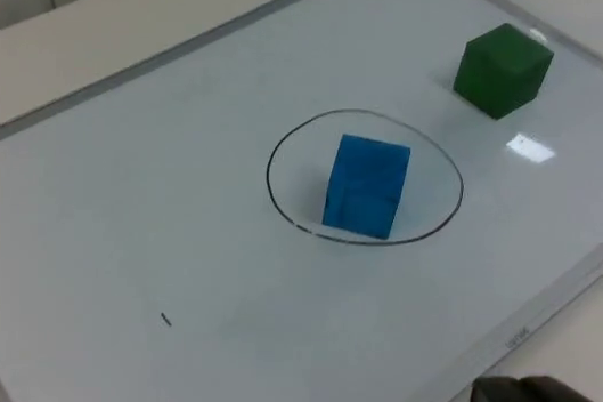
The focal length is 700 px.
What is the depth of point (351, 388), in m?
0.43
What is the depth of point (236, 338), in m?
0.45
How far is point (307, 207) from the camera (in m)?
0.52
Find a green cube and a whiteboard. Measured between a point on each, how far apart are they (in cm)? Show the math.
Green cube: at (503, 70), depth ≈ 55.0 cm
Whiteboard: at (103, 246), depth ≈ 49.8 cm
Gap across the image ≈ 33.2 cm
Depth gap = 55.0 − 49.8 = 5.2 cm
Distance = √(gap across the image² + depth gap²) = √(33.2² + 5.2²) = 33.6 cm
